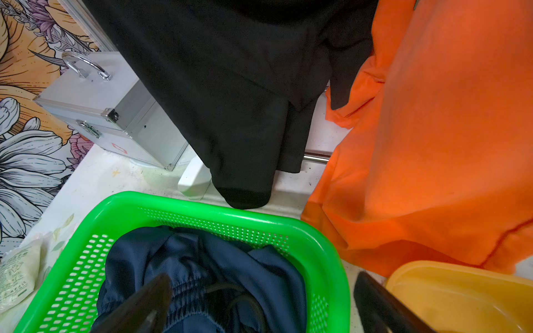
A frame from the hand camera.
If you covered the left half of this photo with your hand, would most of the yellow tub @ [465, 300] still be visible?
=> yes
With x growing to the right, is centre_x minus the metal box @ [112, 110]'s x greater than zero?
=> yes
